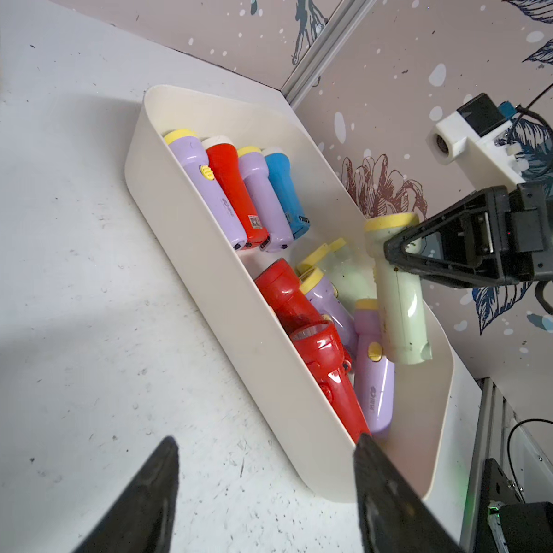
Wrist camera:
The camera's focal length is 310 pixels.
Prompt: Looking at the image, how far left or right of the fingertips is the red flashlight at (317,340)? In centimetres, please.
Response: 4.2 cm right

Prompt: if the hand moves 10 cm straight ahead, does it still fall short of the red flashlight at (317,340)
Response: yes

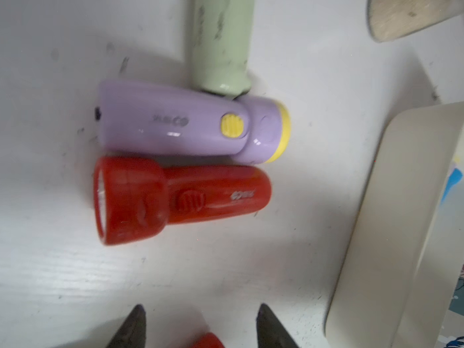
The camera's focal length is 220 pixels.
Prompt: Looking at the image, how far left or right of the fingertips is the red flashlight at (145,196)? In centimetres, please.
Response: 2.7 cm left

Prompt: if the hand moves 7 cm straight ahead, does it still fall short of the red flashlight at (145,196)
Response: no

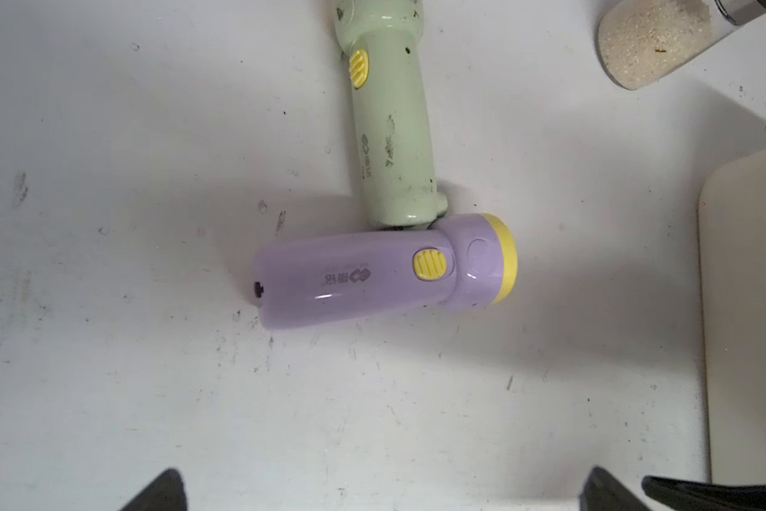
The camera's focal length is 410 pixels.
Prompt: Looking at the image, how far left or right of the fingertips is the lilac flashlight at (337,278)? In centimetres, please.
Response: 1.8 cm left

Prompt: if the hand moves 4.2 cm straight ahead, does it still fall short of the lilac flashlight at (337,278)
Response: yes

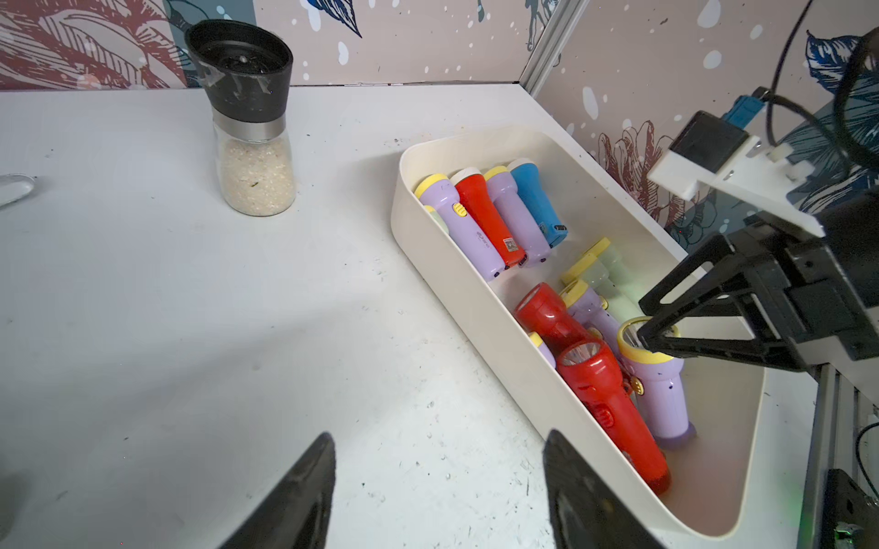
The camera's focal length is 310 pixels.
Prompt: Looking at the image, how far left or right of the fingertips is the red flashlight at (587,368)? In centimetres, please.
Response: 12.0 cm right

Prompt: if the hand moves 7 cm straight ahead, does it still fall short of the red flashlight at (587,368)
Response: yes

